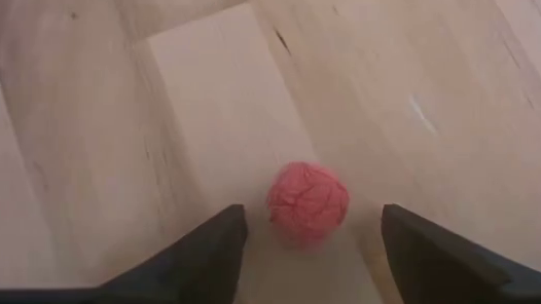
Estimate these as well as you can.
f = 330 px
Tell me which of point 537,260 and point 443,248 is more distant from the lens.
point 537,260
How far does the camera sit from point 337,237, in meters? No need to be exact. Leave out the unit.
0.11
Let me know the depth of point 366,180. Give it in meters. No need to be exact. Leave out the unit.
0.11
